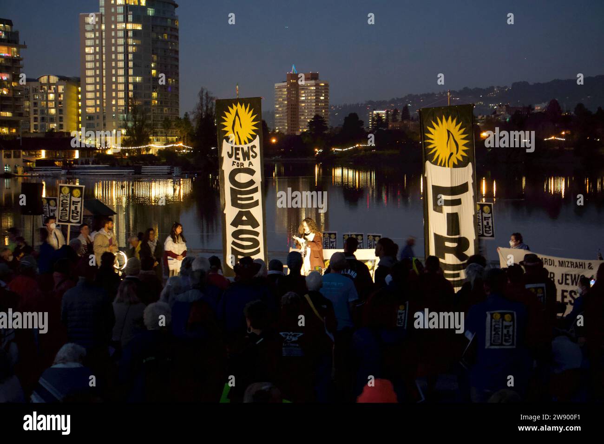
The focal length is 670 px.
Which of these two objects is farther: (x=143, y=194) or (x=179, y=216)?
(x=143, y=194)

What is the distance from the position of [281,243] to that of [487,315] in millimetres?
20481

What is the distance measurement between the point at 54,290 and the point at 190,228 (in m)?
24.2

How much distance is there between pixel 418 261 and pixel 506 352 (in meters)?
3.21

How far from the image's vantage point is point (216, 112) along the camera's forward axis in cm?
1192

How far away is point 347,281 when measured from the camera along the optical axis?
631 centimetres

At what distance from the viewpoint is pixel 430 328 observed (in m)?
6.61

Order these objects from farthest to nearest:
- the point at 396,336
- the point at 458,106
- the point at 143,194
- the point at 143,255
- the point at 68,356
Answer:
the point at 143,194 → the point at 458,106 → the point at 143,255 → the point at 396,336 → the point at 68,356

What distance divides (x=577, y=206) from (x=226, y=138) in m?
38.1

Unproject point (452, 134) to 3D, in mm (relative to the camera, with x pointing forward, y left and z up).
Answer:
(11336, -2536, 1473)

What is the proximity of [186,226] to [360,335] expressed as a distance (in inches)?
1073

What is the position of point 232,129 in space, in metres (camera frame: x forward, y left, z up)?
(11.70, 1.21, 1.61)

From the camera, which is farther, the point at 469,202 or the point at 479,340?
the point at 469,202

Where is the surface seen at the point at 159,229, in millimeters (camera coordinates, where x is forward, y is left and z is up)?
(29375, 6207, -334)

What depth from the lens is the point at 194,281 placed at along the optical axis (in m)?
6.61

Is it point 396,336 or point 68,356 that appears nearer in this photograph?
point 68,356

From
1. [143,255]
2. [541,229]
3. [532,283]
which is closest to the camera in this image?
[532,283]

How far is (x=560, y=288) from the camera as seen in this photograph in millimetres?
9938

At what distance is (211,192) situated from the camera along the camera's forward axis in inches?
2293

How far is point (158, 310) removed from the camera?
508cm

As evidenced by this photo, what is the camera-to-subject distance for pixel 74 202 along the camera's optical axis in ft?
45.8

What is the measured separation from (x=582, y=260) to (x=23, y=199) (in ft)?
38.3

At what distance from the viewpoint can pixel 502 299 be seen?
5215 mm
